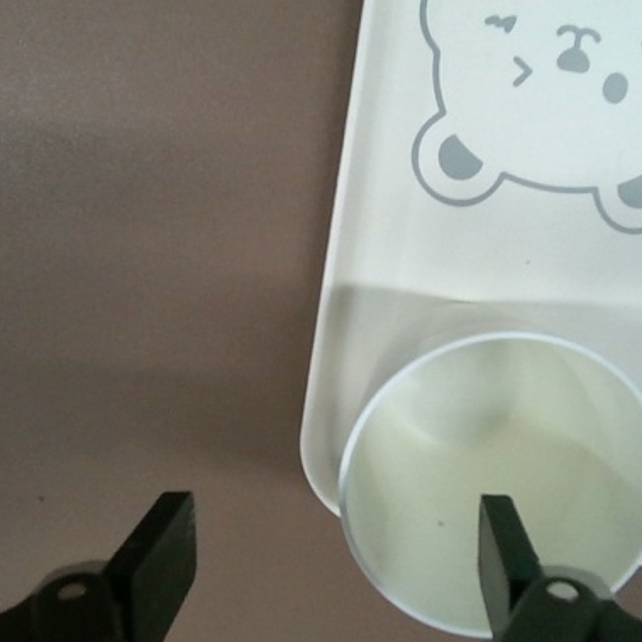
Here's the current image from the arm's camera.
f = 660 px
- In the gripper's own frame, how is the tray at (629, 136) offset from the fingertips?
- right 9.4 centimetres, up 11.0 centimetres, forward 6.2 centimetres
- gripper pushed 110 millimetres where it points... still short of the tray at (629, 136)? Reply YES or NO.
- NO
